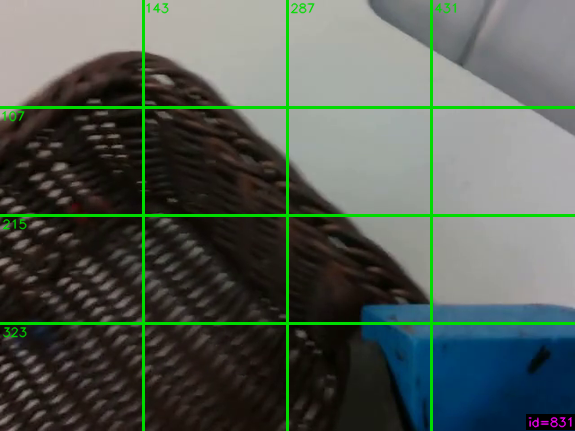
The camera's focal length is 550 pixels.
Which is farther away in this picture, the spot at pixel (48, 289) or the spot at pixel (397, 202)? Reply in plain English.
I'd go with the spot at pixel (397, 202).
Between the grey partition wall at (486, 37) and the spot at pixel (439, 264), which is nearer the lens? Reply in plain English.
The closer one is the spot at pixel (439, 264).
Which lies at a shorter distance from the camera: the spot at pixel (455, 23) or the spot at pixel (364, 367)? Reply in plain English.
The spot at pixel (364, 367) sits closer.
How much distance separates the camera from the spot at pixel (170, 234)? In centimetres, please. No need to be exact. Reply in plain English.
Around 43 cm.
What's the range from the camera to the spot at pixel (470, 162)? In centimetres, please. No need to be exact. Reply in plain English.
Looks like 49 cm.
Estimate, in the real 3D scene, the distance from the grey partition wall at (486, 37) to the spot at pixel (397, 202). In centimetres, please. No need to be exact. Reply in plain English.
It's about 19 cm.
